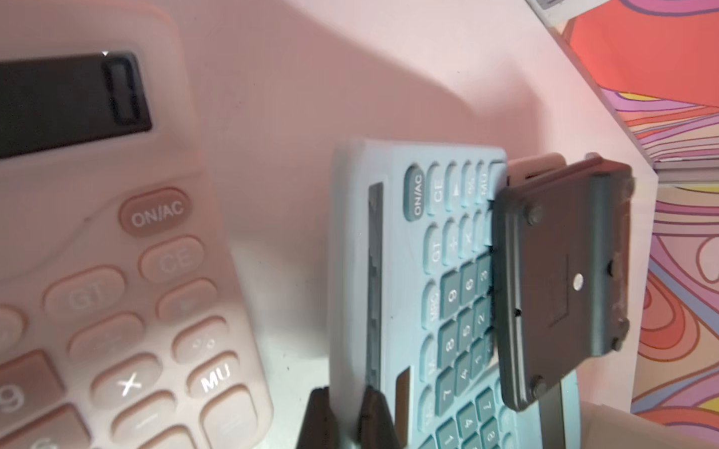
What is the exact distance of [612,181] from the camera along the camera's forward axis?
0.200 meters

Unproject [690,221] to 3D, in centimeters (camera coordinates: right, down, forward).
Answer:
(54.8, -0.5, 58.0)

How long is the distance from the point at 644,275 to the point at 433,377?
566 millimetres

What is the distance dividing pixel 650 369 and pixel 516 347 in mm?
606

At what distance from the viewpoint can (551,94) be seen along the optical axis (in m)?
0.302

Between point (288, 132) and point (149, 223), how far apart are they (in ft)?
0.231

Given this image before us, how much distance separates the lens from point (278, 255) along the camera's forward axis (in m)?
0.145

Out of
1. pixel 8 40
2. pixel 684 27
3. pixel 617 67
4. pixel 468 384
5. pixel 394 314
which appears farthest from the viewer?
pixel 617 67

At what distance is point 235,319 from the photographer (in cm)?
11.7

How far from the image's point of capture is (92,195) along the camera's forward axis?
80mm

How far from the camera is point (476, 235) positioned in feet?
0.530

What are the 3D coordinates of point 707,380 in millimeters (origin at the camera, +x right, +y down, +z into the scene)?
(531, 223, 538)

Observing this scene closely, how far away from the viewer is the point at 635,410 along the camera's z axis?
598mm

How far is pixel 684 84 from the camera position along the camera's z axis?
392 millimetres

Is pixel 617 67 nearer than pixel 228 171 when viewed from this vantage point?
No

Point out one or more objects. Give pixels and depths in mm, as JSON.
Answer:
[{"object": "black calculator", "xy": [561, 289], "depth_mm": 195}, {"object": "blue calculator", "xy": [385, 289], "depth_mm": 104}]

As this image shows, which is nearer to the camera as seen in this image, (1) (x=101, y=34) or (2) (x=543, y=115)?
(1) (x=101, y=34)

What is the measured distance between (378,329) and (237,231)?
0.069m
